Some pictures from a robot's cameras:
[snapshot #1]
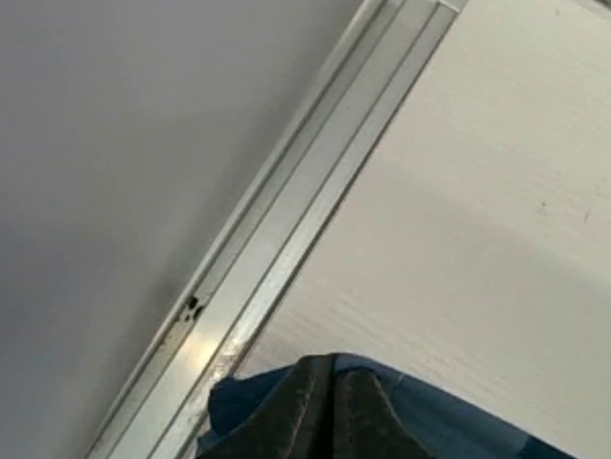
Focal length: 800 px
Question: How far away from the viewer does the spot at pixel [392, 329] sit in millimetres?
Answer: 312 mm

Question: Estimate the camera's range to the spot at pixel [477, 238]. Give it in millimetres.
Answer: 320 mm

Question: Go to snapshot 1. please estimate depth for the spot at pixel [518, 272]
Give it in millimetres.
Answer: 316 mm

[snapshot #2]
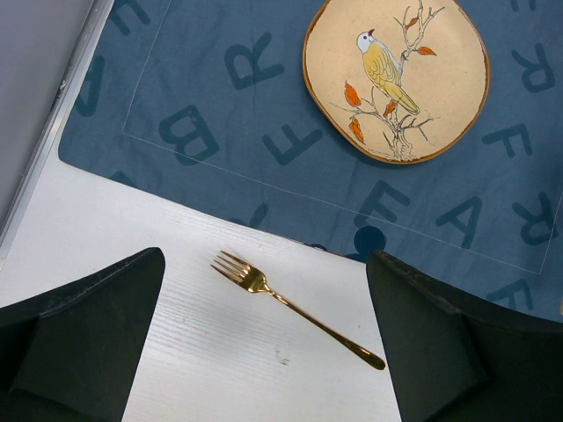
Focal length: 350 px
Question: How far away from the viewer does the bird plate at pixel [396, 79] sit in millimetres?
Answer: 366 mm

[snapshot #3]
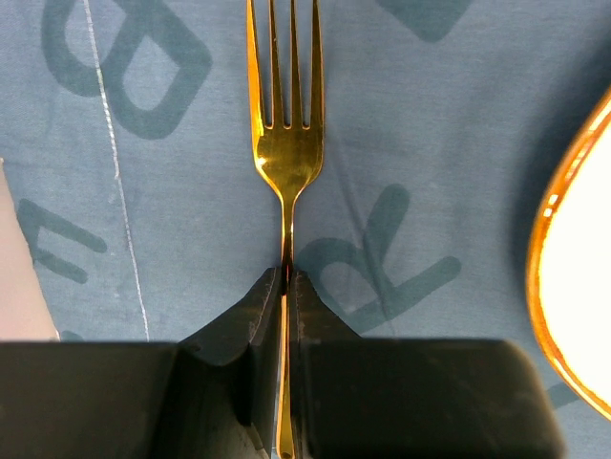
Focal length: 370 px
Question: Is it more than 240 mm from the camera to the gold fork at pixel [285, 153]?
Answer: No

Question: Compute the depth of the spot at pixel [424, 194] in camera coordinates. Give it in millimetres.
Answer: 126 mm

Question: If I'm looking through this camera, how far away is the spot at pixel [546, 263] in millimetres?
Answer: 111 mm

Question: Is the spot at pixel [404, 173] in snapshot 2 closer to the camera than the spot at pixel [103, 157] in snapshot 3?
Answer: No

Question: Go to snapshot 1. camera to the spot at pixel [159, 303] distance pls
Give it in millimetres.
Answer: 331 mm

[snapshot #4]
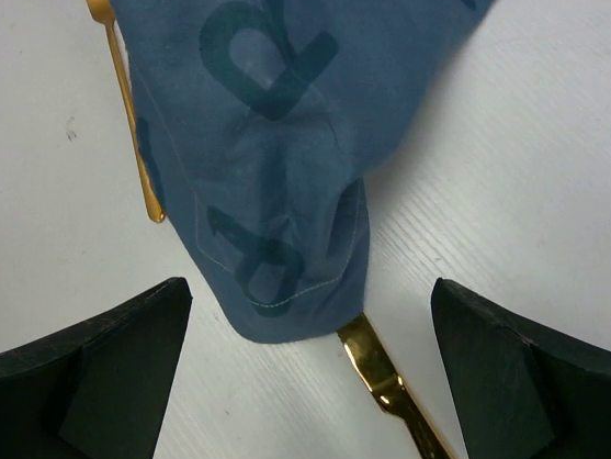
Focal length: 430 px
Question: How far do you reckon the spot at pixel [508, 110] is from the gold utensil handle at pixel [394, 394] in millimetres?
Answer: 165 mm

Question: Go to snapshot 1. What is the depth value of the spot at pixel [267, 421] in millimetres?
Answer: 108 mm

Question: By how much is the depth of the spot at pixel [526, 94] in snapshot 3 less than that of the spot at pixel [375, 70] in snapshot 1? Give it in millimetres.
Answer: 240 mm

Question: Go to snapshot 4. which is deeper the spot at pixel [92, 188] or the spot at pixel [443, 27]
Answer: The spot at pixel [92, 188]

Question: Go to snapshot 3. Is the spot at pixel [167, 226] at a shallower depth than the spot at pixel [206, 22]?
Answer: No

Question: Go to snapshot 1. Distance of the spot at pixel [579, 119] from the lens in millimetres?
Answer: 333 mm

